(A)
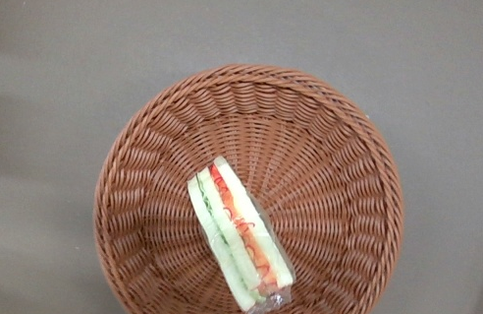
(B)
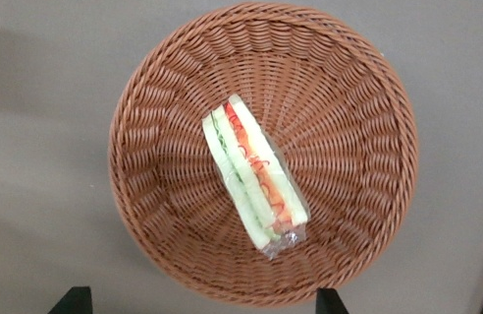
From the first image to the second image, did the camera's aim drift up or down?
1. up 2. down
2

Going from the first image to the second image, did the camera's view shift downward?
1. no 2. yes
2

